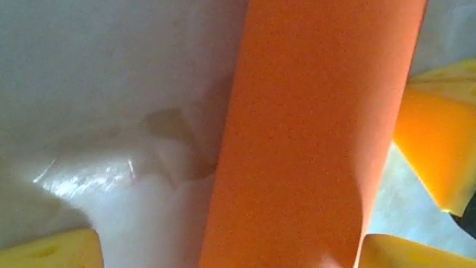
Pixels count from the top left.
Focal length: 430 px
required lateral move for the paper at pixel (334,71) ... right
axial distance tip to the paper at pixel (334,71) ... 1.2 cm
